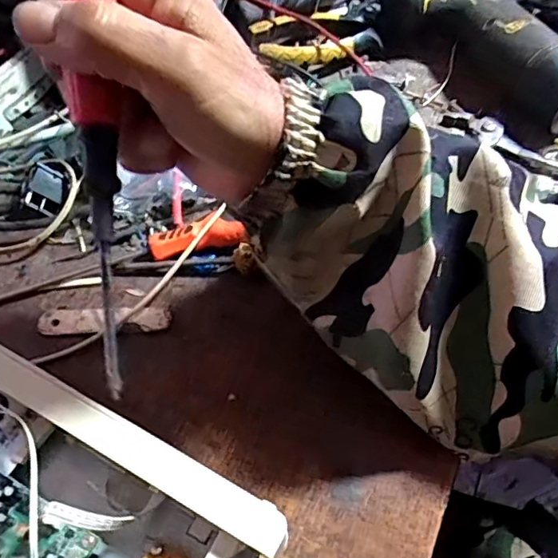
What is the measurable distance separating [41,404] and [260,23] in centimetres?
34.5

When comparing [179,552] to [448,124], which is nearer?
[179,552]

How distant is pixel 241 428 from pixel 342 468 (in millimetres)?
65

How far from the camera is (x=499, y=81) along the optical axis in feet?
1.354

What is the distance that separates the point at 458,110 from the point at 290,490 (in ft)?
1.029

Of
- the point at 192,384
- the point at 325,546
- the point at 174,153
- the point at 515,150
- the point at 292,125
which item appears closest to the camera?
the point at 292,125

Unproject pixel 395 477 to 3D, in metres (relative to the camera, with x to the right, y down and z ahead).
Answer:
(0.067, 0.114, 0.299)

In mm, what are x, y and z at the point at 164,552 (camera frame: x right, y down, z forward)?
(-60, 142, 273)

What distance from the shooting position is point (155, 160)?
0.260m

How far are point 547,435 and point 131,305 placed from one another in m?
0.271

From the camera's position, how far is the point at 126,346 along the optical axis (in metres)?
0.353

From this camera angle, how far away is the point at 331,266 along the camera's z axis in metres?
0.269

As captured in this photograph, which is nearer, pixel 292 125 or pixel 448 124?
pixel 292 125

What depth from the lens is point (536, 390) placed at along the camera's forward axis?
261 millimetres

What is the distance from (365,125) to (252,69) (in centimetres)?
5.2

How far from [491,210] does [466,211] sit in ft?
0.039

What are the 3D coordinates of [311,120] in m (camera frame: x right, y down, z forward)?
(0.014, -0.068, 0.235)

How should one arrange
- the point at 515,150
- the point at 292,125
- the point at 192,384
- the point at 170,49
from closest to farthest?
the point at 170,49 → the point at 292,125 → the point at 192,384 → the point at 515,150

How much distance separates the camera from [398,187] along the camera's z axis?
24.5cm

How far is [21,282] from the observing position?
39.5cm

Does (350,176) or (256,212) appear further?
(256,212)

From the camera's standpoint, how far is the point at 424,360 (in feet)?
0.878

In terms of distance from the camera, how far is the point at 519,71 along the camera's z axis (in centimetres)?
40.2
